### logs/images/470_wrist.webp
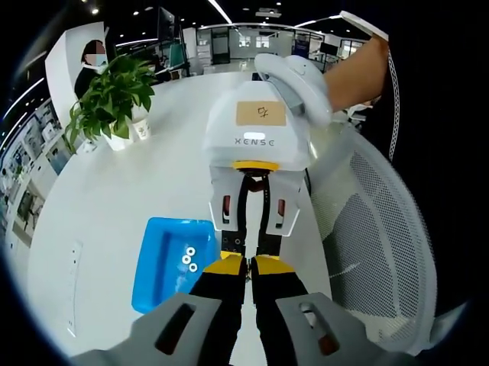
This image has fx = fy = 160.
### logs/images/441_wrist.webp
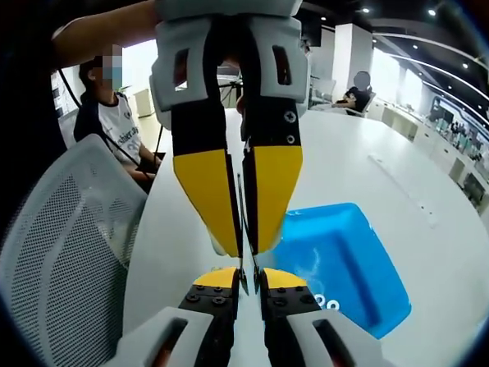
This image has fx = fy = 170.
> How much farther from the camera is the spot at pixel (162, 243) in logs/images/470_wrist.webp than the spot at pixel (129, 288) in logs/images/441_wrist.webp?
0.105 m
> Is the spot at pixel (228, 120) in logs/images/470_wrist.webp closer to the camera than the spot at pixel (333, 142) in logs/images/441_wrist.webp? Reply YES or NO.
YES
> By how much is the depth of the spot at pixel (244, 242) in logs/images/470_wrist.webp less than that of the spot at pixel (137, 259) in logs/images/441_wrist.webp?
0.041 m
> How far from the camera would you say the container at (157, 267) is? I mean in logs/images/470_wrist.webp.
about 0.225 m
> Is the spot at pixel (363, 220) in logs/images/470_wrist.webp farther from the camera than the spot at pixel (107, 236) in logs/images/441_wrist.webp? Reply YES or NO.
YES
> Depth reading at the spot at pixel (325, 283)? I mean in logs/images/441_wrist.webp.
about 0.163 m
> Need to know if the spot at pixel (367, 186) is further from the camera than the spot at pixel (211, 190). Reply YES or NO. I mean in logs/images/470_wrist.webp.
NO
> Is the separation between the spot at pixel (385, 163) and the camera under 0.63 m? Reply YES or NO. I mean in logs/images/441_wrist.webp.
YES
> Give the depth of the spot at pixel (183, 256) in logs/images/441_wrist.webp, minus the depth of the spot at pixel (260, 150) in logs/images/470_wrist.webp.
0.122 m
